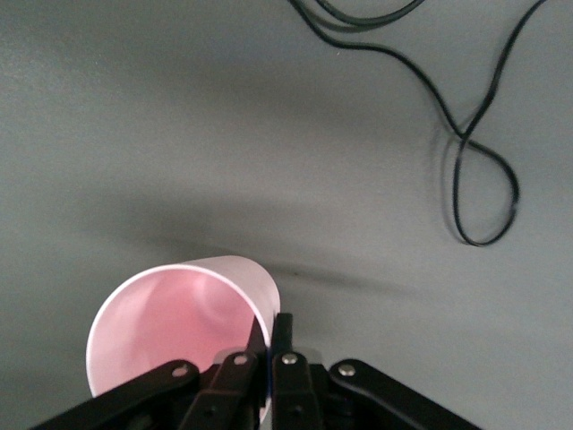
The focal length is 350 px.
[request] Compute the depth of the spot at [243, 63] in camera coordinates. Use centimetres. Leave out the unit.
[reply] 22.8
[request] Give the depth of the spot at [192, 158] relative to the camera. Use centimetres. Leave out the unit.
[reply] 23.5
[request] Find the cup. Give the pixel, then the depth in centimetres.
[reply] [169, 322], 18.3 cm
